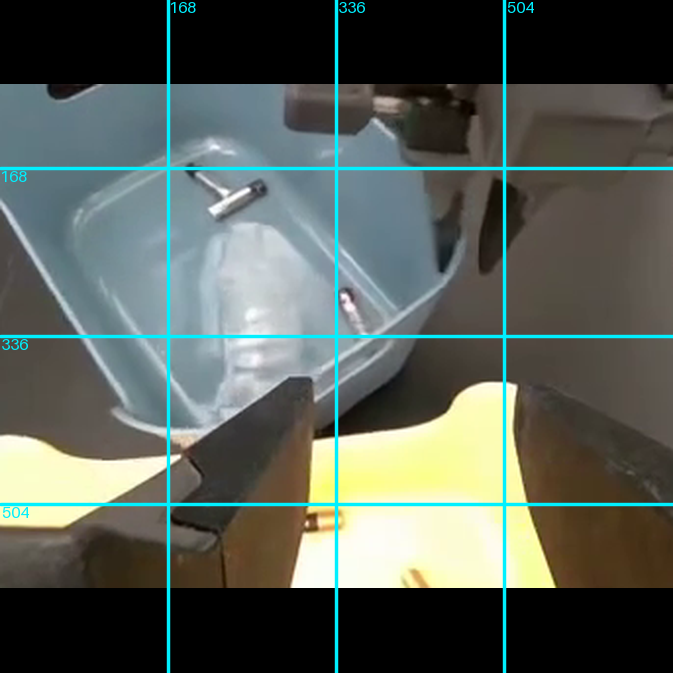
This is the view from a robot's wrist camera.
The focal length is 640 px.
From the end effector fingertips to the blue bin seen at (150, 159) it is 421 mm.
